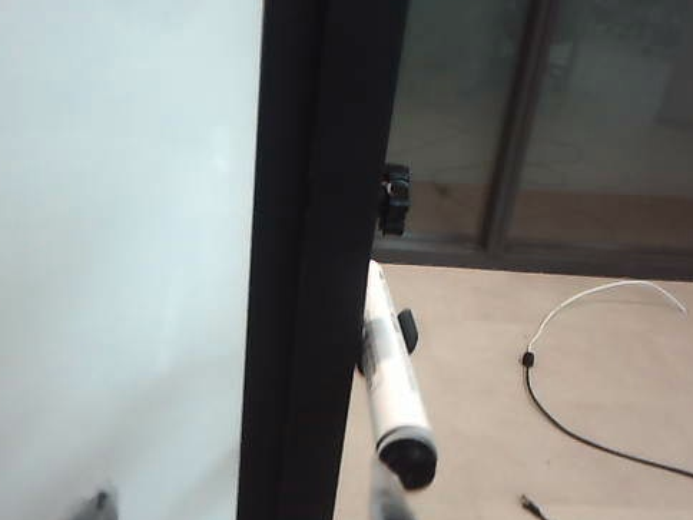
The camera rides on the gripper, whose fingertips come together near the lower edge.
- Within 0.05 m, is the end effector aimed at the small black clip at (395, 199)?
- Yes.
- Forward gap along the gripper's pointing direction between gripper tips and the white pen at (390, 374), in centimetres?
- About 8.1 cm.
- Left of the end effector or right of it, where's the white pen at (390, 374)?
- Right.
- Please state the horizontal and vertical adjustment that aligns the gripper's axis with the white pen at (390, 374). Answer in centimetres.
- 3.2 cm to the right, 4.8 cm down.
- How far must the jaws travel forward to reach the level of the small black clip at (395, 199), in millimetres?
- About 109 mm.
